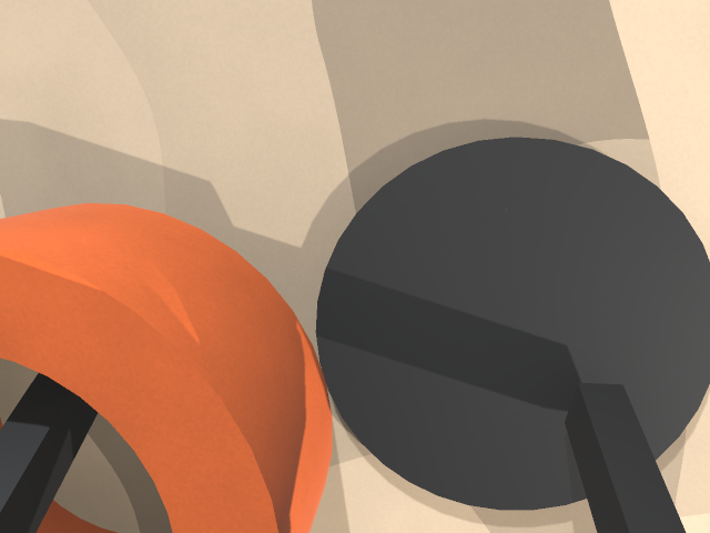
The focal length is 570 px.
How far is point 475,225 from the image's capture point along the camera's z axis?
0.127 m

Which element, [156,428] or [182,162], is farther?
[182,162]

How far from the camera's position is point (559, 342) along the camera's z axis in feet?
0.426

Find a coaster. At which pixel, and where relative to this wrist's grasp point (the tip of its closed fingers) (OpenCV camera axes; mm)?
(511,317), offset (41, -17, 0)

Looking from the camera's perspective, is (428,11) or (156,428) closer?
(156,428)

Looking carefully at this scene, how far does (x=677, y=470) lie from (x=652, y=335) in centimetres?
3.7

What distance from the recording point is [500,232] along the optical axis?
4.96 inches

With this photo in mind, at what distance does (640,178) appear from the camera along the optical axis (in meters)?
0.119

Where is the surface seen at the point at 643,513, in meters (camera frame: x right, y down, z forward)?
(0.050, 0.043, 0.099)

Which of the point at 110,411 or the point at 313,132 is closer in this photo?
the point at 110,411

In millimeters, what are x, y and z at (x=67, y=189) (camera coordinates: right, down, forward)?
(-72, -19, 143)

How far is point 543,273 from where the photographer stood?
0.127m

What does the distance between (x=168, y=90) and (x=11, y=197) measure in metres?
0.051

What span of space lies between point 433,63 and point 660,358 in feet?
0.269

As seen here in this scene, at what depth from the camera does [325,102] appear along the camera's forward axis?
12.9 centimetres

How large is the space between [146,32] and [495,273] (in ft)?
0.316

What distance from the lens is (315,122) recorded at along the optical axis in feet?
0.428

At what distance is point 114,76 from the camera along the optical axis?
0.442 ft
